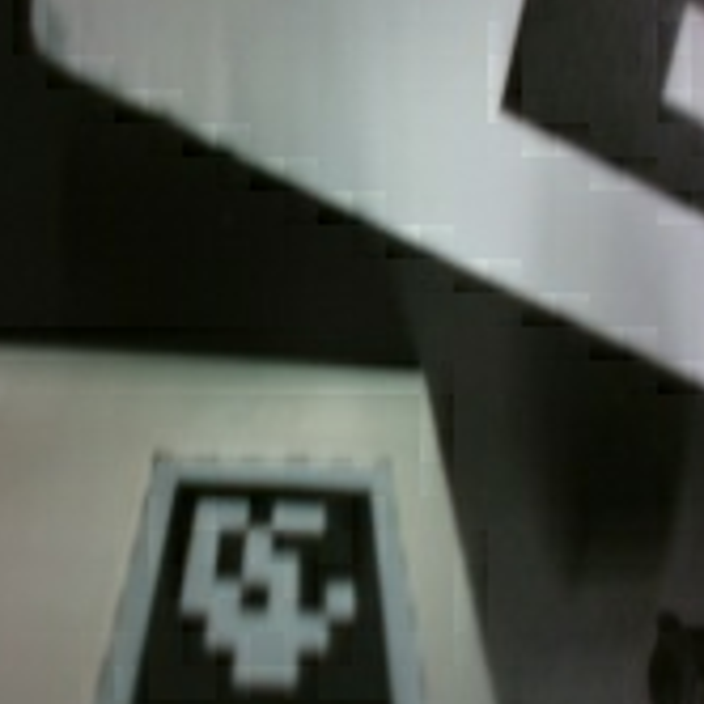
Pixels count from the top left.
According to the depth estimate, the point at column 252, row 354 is 3.4 inches from the camera.
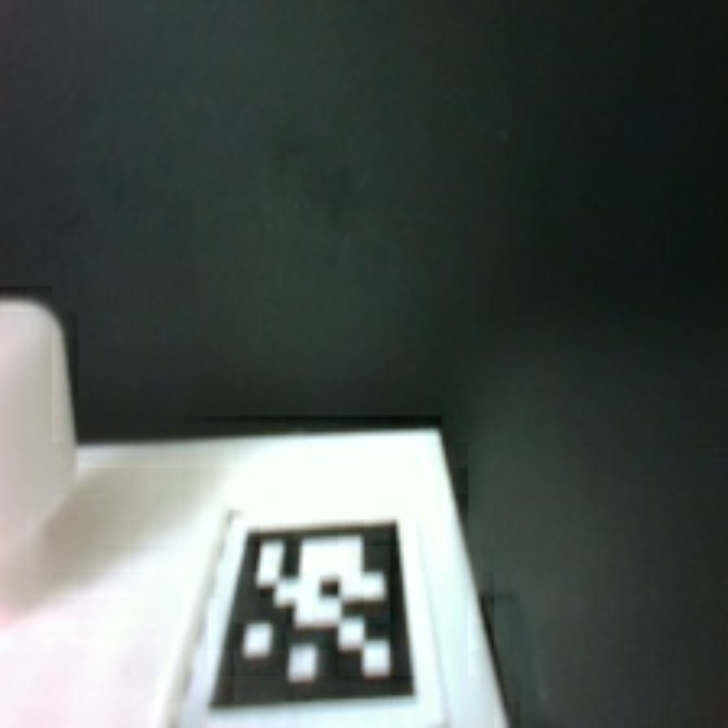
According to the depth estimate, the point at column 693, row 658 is 4.3 inches from the camera.
